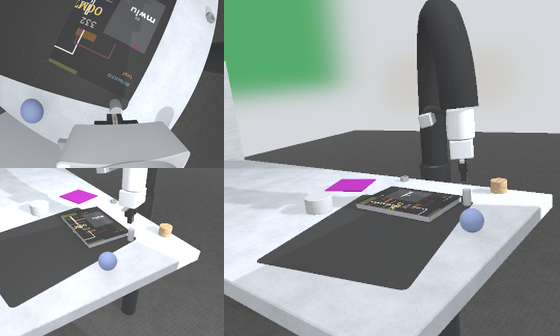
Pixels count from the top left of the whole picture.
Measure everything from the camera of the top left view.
distance from the nut at (209, 18) to the book at (112, 41): 0.195 metres
range the ball at (31, 111) to pixel (156, 20): 0.216 metres
the nut at (209, 18) depth (from camera): 0.141 metres
the cap at (115, 107) distance from lens: 0.139 metres
depth of the book at (112, 41): 0.142 metres
